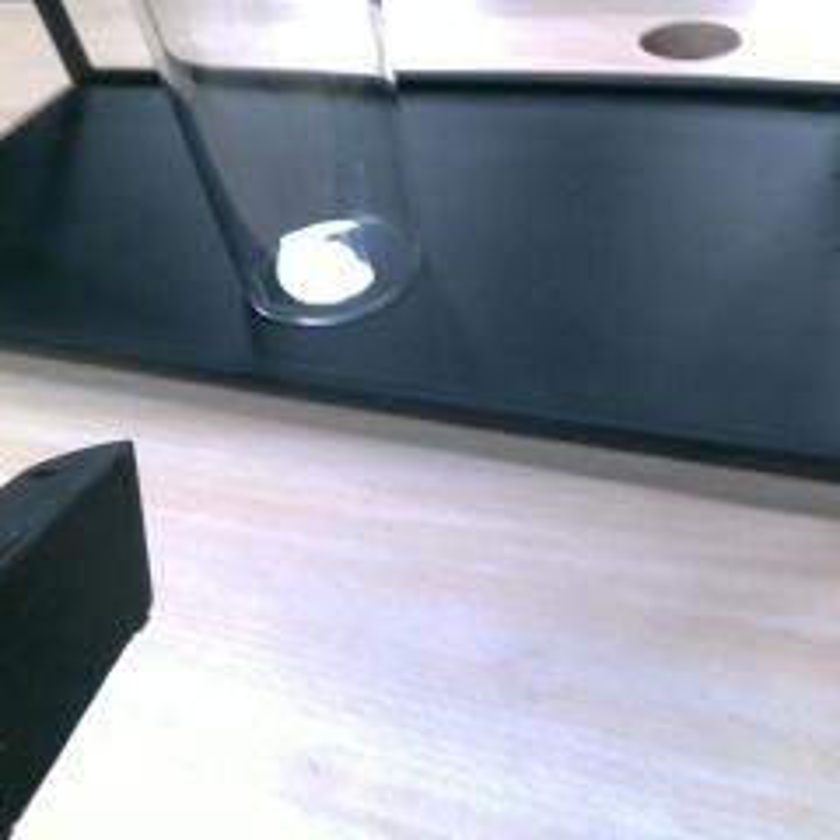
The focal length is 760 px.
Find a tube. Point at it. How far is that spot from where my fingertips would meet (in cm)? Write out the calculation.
Where the fingertips would meet: at (492, 463), depth ~ 11.2 cm
Tube: at (295, 159), depth ~ 20.4 cm
Ahead = object depth - fingertip depth = 20.4 - 11.2 = 9.2 cm
Right of the fingertips ~ -4.6 cm
Down from the fingertips ~ -7.6 cm
Straight-line distance = sqrt(ahead**2 + right**2 + down**2) = sqrt(9.2**2 + (-4.6)**2 + (-7.6)**2) = 12.8 cm
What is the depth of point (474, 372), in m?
0.222
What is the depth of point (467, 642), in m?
0.176
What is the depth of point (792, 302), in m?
0.225
